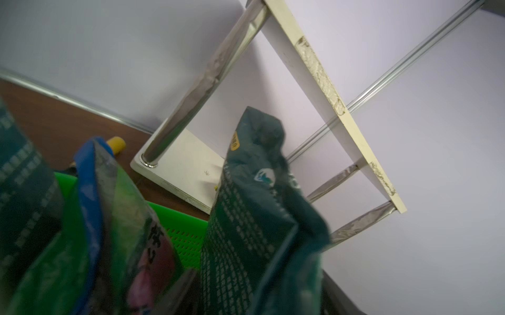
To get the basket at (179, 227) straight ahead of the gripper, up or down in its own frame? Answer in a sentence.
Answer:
It's down.
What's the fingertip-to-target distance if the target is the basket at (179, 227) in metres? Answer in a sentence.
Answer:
The fingertips are 0.182 m from the basket.
